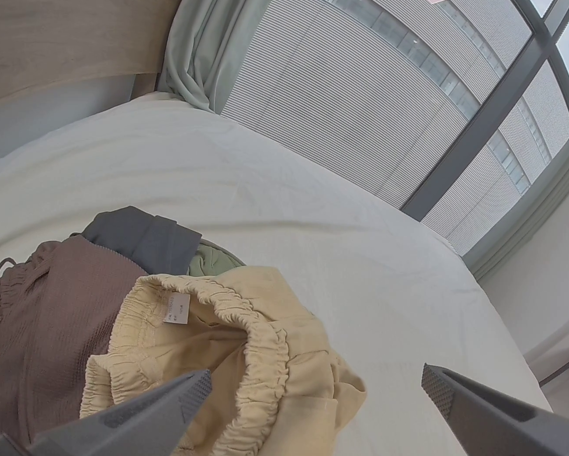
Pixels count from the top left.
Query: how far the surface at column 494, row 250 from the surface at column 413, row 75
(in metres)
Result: 1.428 m.
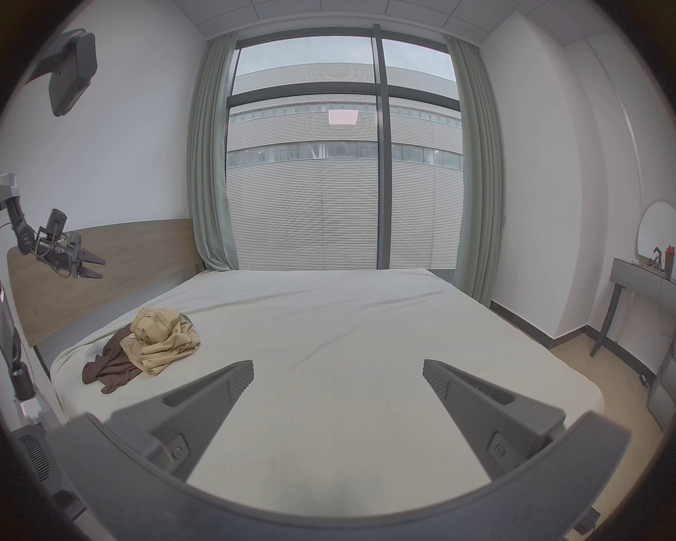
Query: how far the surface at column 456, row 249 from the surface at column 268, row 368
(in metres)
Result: 1.696 m.
